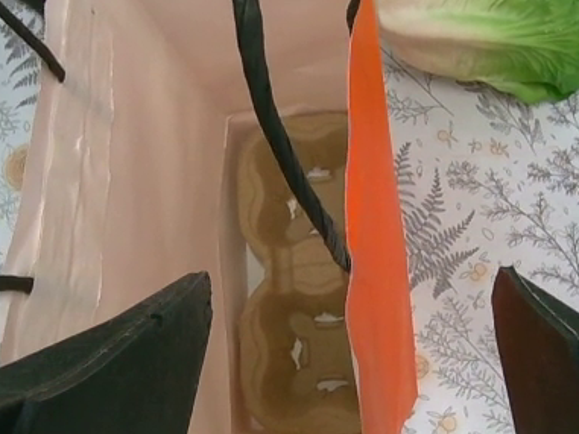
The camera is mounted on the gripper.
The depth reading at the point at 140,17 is 11.1 inches.
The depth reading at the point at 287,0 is 11.6 inches.
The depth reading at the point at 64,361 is 3.7 inches.
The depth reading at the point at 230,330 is 16.1 inches.
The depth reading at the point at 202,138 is 14.8 inches.
